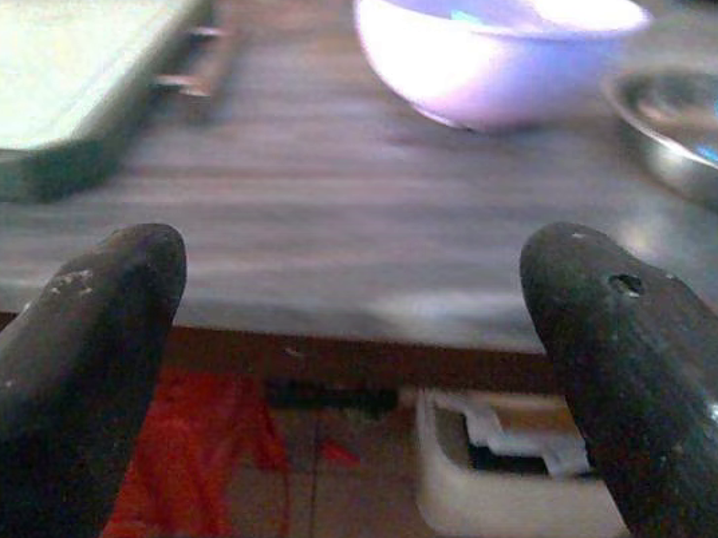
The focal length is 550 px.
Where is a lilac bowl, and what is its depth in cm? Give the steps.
Pixel: (488, 48)
Edge pixels: (360, 42), (617, 54)
Span in the image = √((617 - 360)² + (54 - 42)²) = 257 px
Physical span ≈ 11.4 cm
Distance = focal length · physical span / span in the image = 550 · 11.4 / 257 = 24.4 cm
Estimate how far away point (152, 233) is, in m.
0.090
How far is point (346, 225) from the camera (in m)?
0.216
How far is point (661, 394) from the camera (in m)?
0.063
